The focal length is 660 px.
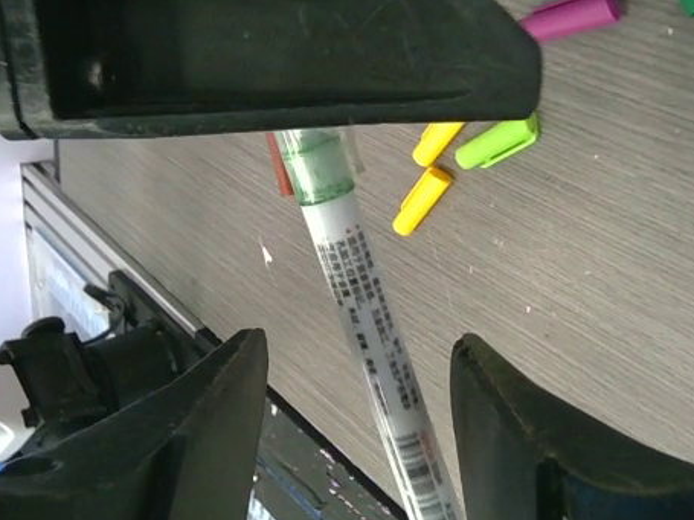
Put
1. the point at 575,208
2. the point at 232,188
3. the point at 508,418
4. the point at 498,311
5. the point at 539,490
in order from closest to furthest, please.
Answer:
1. the point at 539,490
2. the point at 508,418
3. the point at 575,208
4. the point at 498,311
5. the point at 232,188

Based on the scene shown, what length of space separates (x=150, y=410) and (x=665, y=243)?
0.218 meters

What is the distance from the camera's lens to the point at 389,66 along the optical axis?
10.7 centimetres

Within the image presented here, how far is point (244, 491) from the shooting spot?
119mm

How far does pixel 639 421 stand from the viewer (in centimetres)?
27.7

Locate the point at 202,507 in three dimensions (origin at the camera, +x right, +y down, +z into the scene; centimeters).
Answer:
(-1.9, 3.3, 8.9)

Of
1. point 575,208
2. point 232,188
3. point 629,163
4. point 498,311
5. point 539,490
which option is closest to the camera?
point 539,490

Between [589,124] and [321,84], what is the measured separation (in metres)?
0.185

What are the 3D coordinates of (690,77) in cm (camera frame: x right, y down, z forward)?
(12.2, -6.5, 22.9)

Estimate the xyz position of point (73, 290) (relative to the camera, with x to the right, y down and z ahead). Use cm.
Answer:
(-29.0, 3.2, 70.9)

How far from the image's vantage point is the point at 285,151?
4.86 inches

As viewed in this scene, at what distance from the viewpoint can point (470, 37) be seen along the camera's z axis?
0.106 meters

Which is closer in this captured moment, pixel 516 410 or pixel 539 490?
pixel 539 490

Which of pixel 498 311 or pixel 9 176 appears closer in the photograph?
pixel 498 311

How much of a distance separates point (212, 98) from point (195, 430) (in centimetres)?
5.3

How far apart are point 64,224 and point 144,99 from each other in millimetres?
635

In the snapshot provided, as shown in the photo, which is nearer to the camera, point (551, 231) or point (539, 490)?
point (539, 490)

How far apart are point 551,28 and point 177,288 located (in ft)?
1.268

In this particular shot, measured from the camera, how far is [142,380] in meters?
0.527

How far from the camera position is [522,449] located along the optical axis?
0.258 feet

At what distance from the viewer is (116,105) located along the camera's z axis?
0.104 meters

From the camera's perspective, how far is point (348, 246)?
0.416ft

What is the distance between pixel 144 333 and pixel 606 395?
391mm
